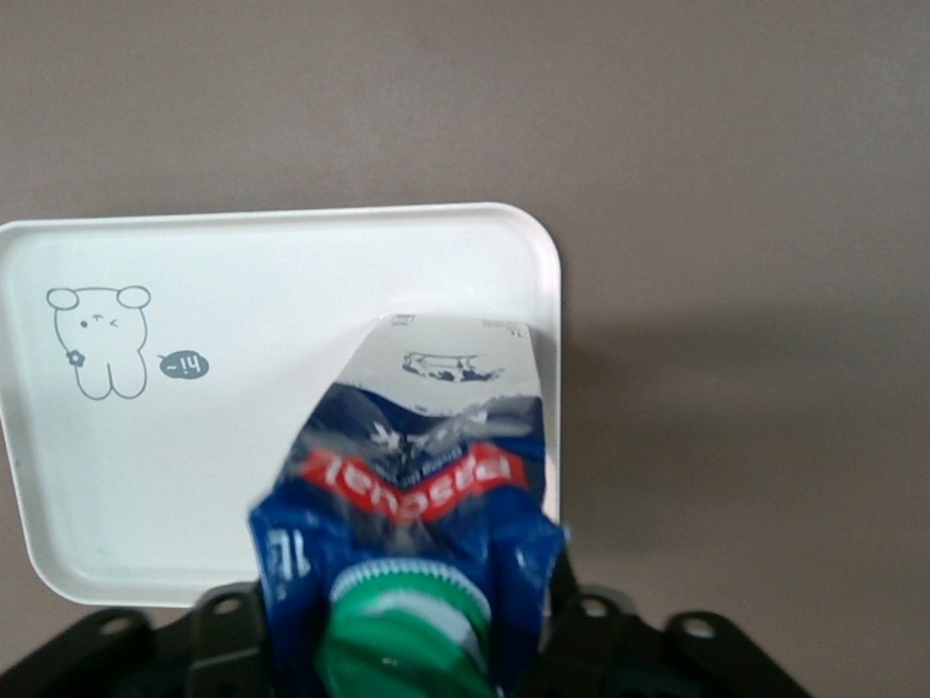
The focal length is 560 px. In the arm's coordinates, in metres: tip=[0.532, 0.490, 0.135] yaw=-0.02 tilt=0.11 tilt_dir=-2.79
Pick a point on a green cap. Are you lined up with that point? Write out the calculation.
Green cap: at (400, 624)
Where the gripper would land: (473, 422)
Gap right in the image ~ 0.005 m, ignoring height (the point only appears left of the landing spot because of the viewpoint)
Gap up in the image ~ 0.025 m, ignoring height (the point only appears below the landing spot because of the viewpoint)
Image right, in the arm's axes = (cos(yaw), sin(yaw)) = (cos(-0.02), sin(-0.02)) = (1.000, -0.020)
Image up, in the arm's axes = (-sin(yaw), cos(yaw)) = (0.020, 1.000)
Move = gap right * image right + gap up * image up = 0.005 * (1.000, -0.020) + 0.025 * (0.020, 1.000) = (0.005, 0.025) m
Goal = tip + move = (0.532, 0.490) + (0.005, 0.025) = (0.537, 0.515) m
Distance to move = sqrt(0.005**2 + 0.025**2) = 0.025 m
Lined up (within 0.02 m)? 0.025 >= 0.02, so no
